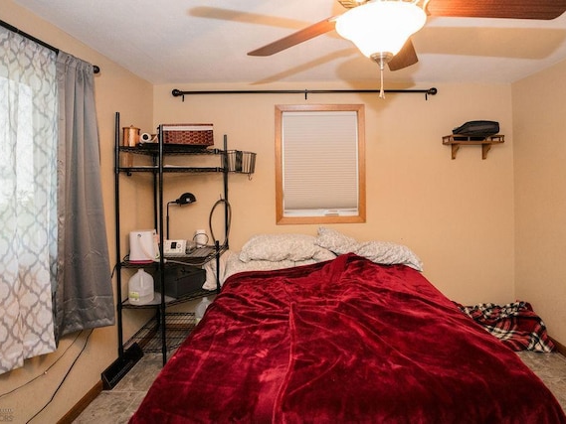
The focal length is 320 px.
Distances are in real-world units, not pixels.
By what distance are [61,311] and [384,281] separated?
196 centimetres

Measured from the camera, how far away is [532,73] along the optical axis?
2.91 meters

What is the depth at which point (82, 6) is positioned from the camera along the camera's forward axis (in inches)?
66.2

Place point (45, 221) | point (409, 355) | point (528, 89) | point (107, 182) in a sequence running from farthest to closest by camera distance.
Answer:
point (528, 89) → point (107, 182) → point (45, 221) → point (409, 355)

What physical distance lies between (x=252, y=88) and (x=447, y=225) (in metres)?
2.27

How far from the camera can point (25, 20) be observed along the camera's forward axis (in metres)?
1.65

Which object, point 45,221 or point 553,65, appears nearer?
point 45,221

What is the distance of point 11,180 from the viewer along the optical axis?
1.47 m

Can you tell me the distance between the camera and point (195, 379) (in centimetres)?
116

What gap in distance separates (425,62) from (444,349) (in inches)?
86.6

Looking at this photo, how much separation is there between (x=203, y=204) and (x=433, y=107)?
7.77 ft

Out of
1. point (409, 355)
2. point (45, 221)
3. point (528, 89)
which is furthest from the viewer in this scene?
point (528, 89)

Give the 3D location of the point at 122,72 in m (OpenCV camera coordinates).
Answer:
(-1.27, -1.10, 2.53)

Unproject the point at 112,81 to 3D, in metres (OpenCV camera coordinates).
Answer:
(-1.27, -0.97, 2.38)

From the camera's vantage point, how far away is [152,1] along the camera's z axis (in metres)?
1.67

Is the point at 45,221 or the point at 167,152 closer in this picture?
the point at 45,221

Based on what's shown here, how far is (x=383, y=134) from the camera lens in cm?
313

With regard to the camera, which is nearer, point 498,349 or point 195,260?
point 498,349

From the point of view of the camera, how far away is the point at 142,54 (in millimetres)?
2327

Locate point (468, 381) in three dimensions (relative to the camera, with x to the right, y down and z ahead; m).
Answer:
(0.64, 0.59, 1.15)

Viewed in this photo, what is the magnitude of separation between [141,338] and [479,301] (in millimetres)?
3166

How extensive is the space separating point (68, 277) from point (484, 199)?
347cm

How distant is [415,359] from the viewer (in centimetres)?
128
